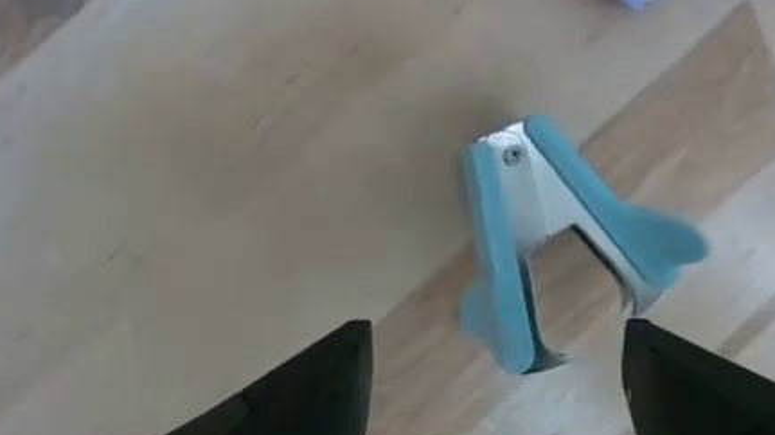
<question>For the gripper to line itself up with the light blue staple remover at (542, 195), does it need to move left or right?</question>
<answer>right</answer>
<question>To move away from the light blue staple remover, should the gripper go up or down in the image?</question>
<answer>down</answer>
